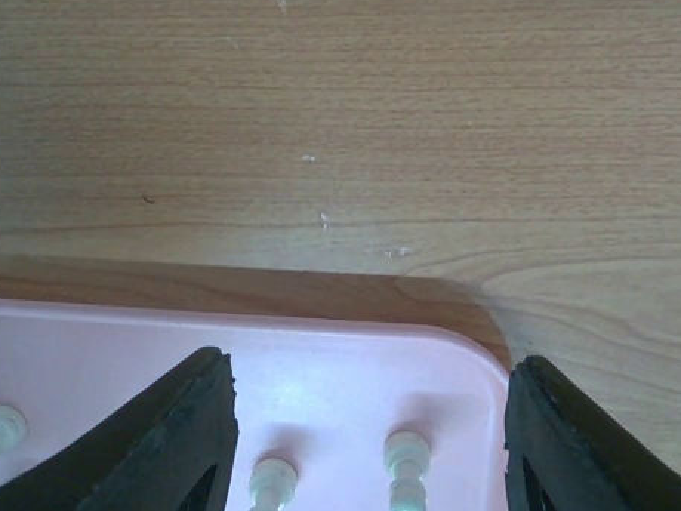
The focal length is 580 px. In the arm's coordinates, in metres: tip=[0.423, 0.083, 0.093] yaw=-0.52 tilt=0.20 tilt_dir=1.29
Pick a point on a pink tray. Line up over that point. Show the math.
Pink tray: at (327, 388)
Where the gripper would land: (391, 225)
Offset right in the image ≈ -0.020 m
Offset up in the image ≈ -0.055 m
Image right, in the arm's axes = (cos(yaw), sin(yaw)) = (cos(-0.52), sin(-0.52)) = (0.868, -0.497)
Image up, in the arm's axes = (-sin(yaw), cos(yaw)) = (0.497, 0.868)
Move = offset right * image right + offset up * image up = -0.020 * (0.868, -0.497) + (-0.055) * (0.497, 0.868) = (-0.045, -0.038) m
New position = tip + move = (0.423, 0.083) + (-0.045, -0.038) = (0.378, 0.045) m
Distance to move = sqrt((-0.045)^2 + (-0.038)^2) = 0.059 m
Lined up before the move (within 0.02 m)? 0.059 >= 0.02, so no
